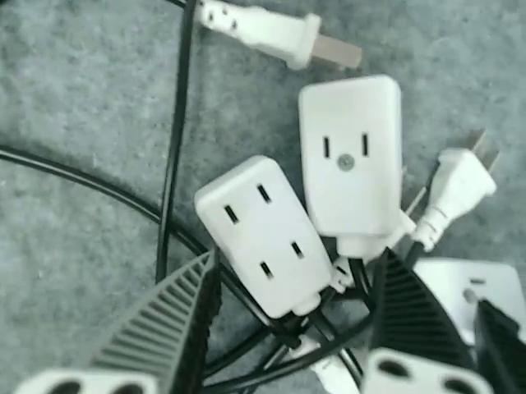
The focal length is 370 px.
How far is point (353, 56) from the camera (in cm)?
12.1
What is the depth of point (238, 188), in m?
0.115
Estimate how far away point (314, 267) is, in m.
0.124
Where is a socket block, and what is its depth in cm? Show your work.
Pixel: (259, 235)
Edges: (227, 172), (311, 309)
Size in pixels = sqrt((311 - 227)**2 + (309 - 172)**2) = 161 px
Actual size ~ 5.6 cm
Distance from the camera = focal length * actual size / size in pixels = 370 * 5.6 / 161 = 12.9 cm
